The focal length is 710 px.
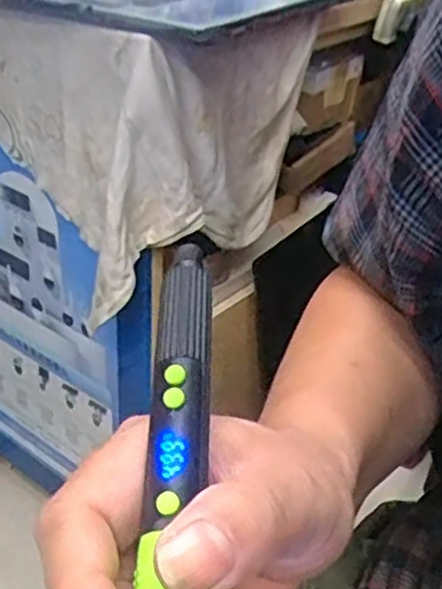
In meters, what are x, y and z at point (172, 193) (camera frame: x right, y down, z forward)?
(-0.054, -0.110, 0.788)

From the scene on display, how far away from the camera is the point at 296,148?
3.789 feet

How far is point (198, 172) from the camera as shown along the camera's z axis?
83.5 cm

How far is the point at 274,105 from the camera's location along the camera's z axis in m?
0.938

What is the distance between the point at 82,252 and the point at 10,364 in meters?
0.388

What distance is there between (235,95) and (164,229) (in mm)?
191

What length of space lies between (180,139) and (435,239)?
492mm

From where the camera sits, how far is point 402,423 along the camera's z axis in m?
0.376

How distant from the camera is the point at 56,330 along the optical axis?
3.489 ft

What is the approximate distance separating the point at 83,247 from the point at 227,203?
19.7 centimetres

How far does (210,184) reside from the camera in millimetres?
857

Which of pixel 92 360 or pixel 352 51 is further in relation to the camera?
pixel 352 51

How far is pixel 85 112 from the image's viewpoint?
0.812m

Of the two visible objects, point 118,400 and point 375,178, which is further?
point 118,400

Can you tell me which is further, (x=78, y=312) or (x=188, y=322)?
(x=78, y=312)

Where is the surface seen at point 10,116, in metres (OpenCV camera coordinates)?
(-0.277, -0.233, 0.942)

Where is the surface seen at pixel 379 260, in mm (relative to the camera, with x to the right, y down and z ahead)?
(86, -18, 396)

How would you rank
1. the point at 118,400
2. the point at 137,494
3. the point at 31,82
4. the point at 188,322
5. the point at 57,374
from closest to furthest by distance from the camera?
the point at 137,494, the point at 188,322, the point at 31,82, the point at 118,400, the point at 57,374

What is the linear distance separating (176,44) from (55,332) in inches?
19.31

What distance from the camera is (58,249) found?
3.230 ft

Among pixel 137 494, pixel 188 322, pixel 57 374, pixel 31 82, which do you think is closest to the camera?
pixel 137 494

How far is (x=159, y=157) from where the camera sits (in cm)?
76.2

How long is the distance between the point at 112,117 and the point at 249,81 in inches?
7.85
